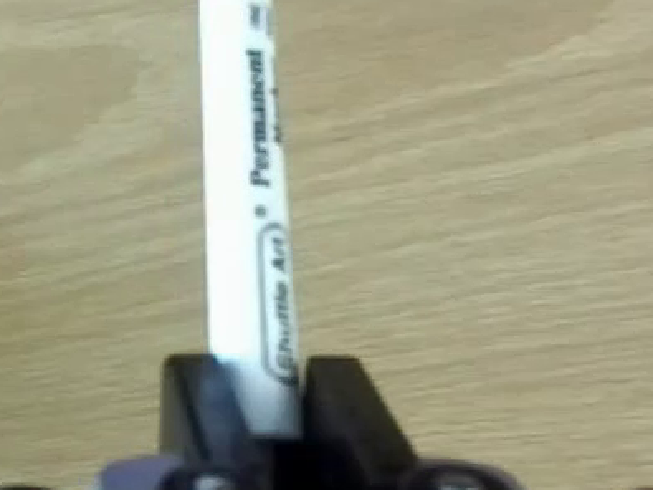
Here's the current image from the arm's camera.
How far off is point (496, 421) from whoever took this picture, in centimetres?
38.2 centimetres

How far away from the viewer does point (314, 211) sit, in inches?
14.2 inches

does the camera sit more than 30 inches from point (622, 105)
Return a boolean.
False

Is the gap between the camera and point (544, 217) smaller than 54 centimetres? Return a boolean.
True

